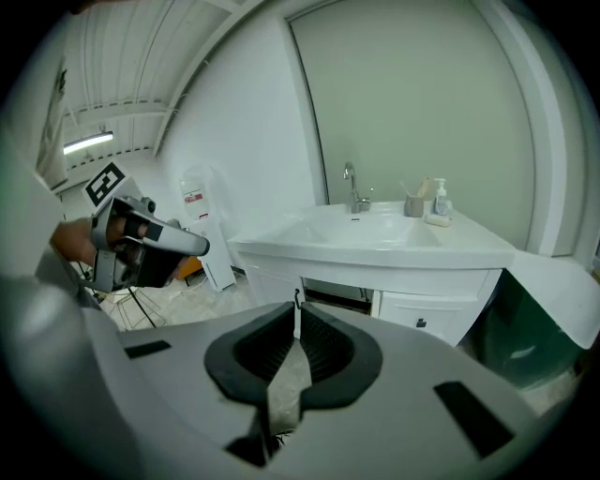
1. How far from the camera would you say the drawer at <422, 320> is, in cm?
31.5 cm
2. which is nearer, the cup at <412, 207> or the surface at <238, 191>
the cup at <412, 207>
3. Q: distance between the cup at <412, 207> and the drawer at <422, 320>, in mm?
472 mm
